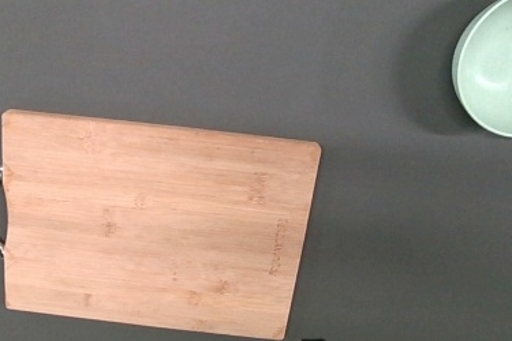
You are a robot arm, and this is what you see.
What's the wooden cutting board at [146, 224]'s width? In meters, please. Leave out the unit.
0.324
